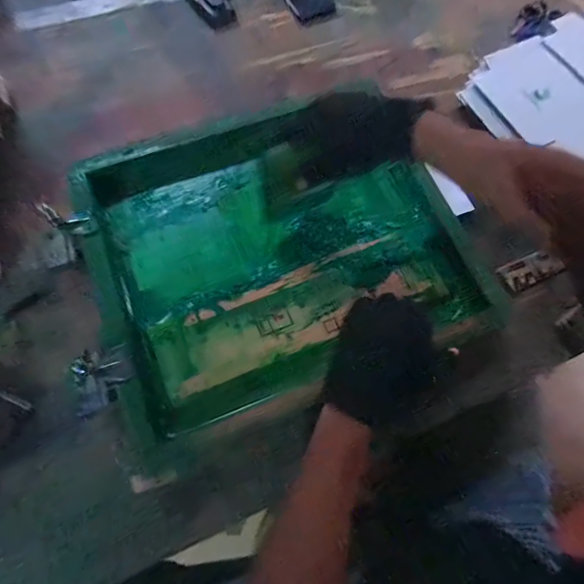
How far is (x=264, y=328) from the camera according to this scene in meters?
0.47

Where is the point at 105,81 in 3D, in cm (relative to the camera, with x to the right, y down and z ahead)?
(-29.8, -33.6, 60.6)

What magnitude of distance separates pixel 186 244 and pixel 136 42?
41.2 centimetres

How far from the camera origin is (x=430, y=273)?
50.4cm

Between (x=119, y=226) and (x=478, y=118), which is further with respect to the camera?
(x=478, y=118)

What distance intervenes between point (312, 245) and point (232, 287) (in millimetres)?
117

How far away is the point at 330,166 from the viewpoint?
54.0cm

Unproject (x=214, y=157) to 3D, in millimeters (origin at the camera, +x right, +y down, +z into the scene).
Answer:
(-108, -186, 531)

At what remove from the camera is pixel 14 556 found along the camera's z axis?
0.40m

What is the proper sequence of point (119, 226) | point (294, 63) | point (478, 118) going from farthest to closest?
point (294, 63) → point (478, 118) → point (119, 226)

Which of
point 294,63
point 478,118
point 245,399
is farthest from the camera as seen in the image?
point 294,63

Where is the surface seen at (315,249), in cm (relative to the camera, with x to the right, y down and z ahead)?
(3.0, -5.6, 50.5)

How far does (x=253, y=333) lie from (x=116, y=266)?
18.9 centimetres

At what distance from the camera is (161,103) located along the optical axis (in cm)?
57.2

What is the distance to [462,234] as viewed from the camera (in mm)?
505

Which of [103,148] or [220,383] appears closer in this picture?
[220,383]

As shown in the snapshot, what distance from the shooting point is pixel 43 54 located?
0.61 meters

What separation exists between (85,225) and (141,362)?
0.595 ft

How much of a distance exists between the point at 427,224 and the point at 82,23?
658mm

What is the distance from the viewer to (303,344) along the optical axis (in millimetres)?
460

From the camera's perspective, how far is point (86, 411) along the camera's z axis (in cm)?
43.5

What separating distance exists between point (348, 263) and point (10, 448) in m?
0.43

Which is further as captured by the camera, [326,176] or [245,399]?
[326,176]
